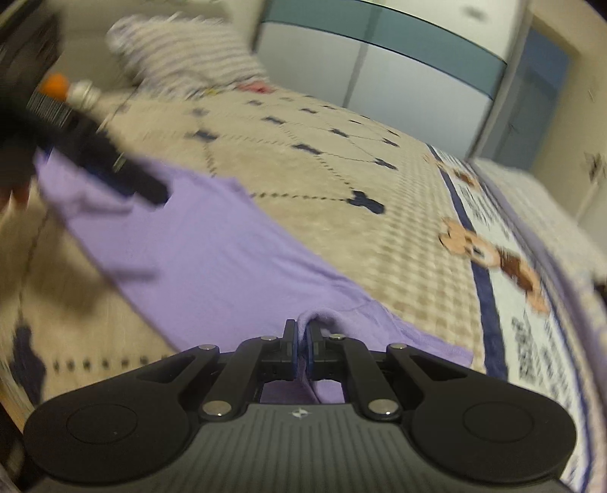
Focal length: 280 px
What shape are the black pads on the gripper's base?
rounded, roughly oval
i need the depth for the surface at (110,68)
About 605 mm.
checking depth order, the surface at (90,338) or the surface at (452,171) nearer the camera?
The surface at (90,338).
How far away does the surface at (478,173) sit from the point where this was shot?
About 1020 mm.
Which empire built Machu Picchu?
The Inca Empire built Machu Picchu.
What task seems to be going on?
handling or folding purple cloth
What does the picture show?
A black gripper pinches a piece of purple cloth on a bed with a patterned beige cover, with a pillow and a wardrobe in the background.
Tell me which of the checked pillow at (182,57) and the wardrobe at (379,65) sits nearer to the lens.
The checked pillow.
